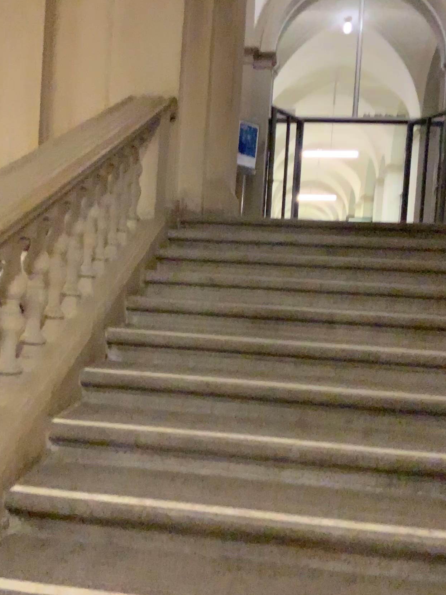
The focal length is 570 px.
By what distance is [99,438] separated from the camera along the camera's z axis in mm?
2227

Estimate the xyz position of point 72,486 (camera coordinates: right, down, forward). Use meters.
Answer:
(-0.53, 0.67, 1.99)

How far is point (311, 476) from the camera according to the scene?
2116mm

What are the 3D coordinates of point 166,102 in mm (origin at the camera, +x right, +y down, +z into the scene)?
(-403, -1393, 4084)

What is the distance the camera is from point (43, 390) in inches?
88.2

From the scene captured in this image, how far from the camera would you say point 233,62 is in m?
4.60

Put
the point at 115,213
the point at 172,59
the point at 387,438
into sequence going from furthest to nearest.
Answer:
the point at 172,59, the point at 115,213, the point at 387,438

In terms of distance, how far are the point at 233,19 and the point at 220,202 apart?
4.82 feet

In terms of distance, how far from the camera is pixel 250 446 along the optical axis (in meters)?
2.16

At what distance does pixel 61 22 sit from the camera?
4.43m

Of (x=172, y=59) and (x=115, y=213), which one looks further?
(x=172, y=59)

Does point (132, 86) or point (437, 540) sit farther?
point (132, 86)

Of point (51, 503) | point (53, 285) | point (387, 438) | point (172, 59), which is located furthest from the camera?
point (172, 59)

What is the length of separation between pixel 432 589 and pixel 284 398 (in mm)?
975

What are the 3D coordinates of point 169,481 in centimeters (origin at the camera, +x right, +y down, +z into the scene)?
(-20, 68, 209)

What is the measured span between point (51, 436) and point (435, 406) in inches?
63.1

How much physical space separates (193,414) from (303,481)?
1.82 feet

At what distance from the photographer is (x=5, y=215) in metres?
1.94

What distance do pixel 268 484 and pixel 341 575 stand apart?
1.36ft

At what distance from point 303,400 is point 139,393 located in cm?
73

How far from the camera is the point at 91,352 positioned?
2745mm

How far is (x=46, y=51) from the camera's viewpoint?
4451mm

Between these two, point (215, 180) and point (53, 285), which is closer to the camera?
point (53, 285)
